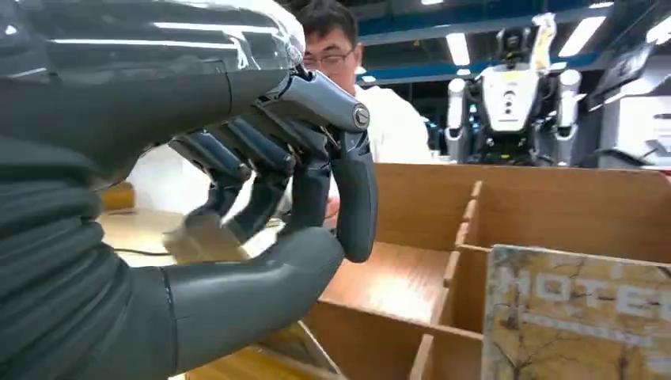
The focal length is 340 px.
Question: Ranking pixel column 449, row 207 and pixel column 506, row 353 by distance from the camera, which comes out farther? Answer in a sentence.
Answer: Pixel column 449, row 207 is more distant.

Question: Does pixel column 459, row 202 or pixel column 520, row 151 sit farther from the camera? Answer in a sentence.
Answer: The more distant is pixel column 520, row 151.

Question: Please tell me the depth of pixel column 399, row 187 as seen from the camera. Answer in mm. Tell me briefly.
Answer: 256 millimetres from the camera.

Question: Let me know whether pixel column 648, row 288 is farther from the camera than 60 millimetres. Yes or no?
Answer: yes

